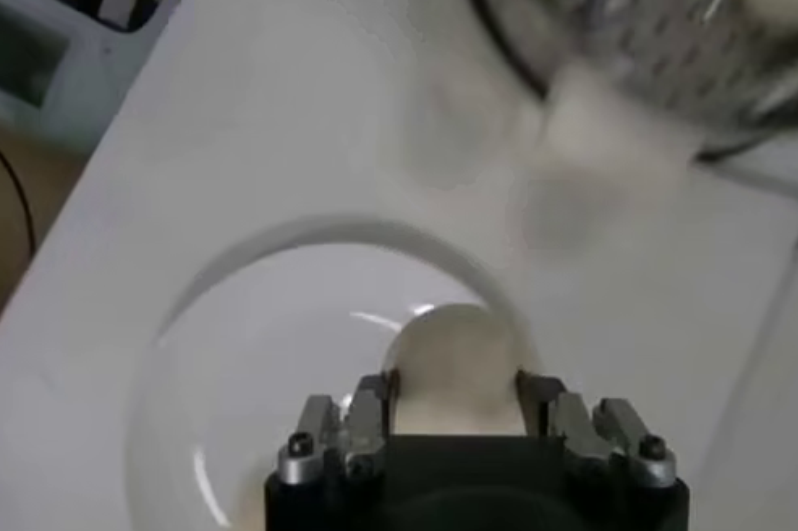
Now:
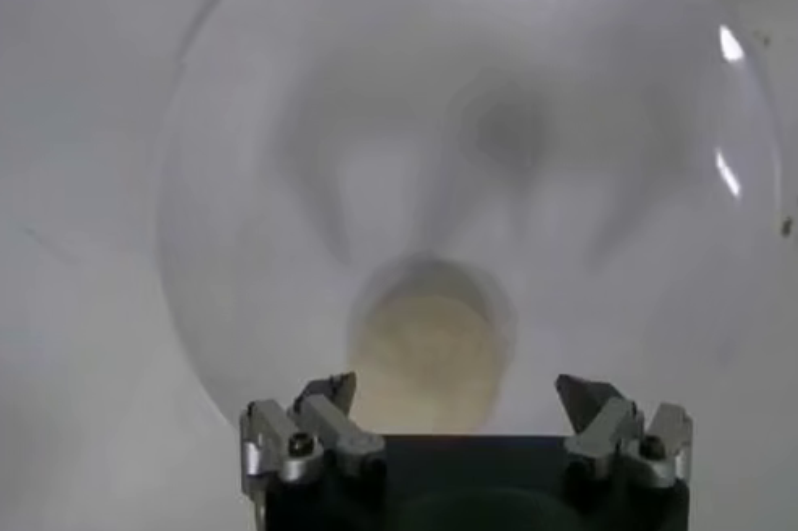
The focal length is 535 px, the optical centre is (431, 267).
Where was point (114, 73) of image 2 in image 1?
[173, 282]
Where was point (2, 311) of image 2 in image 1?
[44, 459]
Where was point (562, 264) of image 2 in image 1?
hidden
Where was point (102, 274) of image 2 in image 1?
[133, 435]
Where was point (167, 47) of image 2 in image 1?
[217, 266]
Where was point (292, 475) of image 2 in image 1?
on the gripper
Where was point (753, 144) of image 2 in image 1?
[653, 368]
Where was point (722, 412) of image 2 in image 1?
out of view
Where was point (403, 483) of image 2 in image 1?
on the gripper
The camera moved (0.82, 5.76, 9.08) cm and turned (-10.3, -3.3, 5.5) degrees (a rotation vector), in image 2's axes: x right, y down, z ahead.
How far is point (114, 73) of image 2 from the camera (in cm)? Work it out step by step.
Match in image 1: (173, 282)
Lens distortion: small
With the camera's turn undone = (173, 282) rotated by (10.3, 3.3, -5.5) degrees = (206, 209)
Parallax in y = 209 - 73 = 136 px
Pixels from centre = 209 - 267 = -58 px
Depth = (focal length * move down - pixels from centre * move ahead) / parallax = (535 * 5.76 - (-58) * 9.08) / 136 = (3081.6 - (-526.64)) / 136 = 3608.24 / 136 = 26.5 cm
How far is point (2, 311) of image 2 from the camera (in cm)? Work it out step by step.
Match in image 1: (44, 459)
Lens distortion: small
With the camera's turn undone = (44, 459) rotated by (10.3, 3.3, -5.5) degrees = (121, 382)
Parallax in x = 121 - 2 = 119 px
Pixels from centre = 121 - 431 = -310 px
Depth = (focal length * move right - pixels from centre * move ahead) / parallax = (535 * 0.82 - (-310) * 9.08) / 119 = (438.7 - (-2814.8)) / 119 = 3253.5 / 119 = 27.3 cm
